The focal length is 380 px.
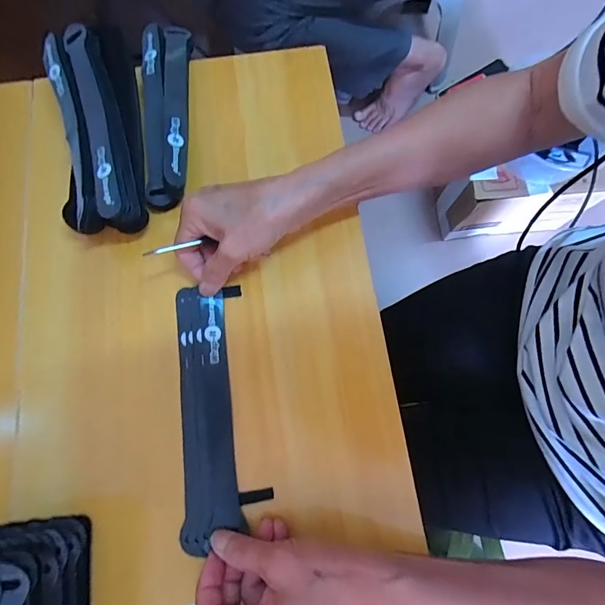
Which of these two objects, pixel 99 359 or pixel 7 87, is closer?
pixel 99 359

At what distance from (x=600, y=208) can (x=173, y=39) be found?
2.620 feet

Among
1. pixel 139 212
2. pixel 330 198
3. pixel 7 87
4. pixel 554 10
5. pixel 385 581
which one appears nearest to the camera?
pixel 385 581

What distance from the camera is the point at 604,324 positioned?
0.304 metres

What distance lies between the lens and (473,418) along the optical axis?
0.451 metres

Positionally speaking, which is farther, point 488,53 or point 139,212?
point 488,53

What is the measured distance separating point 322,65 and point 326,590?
0.437 meters

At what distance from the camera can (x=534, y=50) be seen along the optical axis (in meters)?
1.313

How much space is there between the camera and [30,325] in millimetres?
316

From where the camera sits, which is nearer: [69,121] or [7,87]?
[69,121]

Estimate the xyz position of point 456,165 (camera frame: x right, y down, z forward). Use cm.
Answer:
(12.2, -10.9, 30.3)

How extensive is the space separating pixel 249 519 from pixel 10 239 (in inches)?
15.03

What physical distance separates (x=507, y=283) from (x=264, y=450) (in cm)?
34.9

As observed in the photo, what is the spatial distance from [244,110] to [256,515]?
37.3 centimetres

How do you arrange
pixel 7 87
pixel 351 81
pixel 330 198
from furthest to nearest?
pixel 351 81
pixel 7 87
pixel 330 198

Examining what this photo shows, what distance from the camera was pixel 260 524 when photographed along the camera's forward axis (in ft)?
0.878

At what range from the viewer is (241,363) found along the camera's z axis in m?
0.318

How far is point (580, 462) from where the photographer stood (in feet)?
1.117

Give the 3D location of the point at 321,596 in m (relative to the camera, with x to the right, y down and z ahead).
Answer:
(0.011, 0.169, 0.219)

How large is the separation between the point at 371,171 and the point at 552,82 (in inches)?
5.70

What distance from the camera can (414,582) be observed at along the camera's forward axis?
0.224m

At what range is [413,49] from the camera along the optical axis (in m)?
0.807

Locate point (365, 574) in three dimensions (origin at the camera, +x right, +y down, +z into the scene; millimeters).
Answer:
(37, 160, 224)
